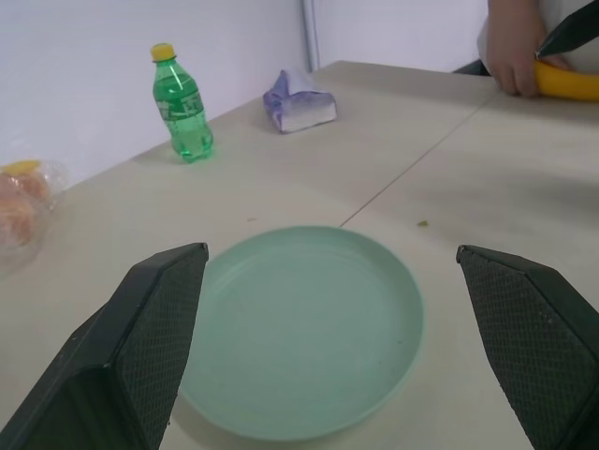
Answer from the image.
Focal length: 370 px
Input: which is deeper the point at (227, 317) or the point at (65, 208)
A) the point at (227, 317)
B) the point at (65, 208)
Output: B
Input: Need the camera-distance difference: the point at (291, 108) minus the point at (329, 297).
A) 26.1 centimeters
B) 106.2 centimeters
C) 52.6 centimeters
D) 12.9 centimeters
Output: A
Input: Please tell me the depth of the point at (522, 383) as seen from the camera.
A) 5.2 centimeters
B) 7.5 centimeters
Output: B
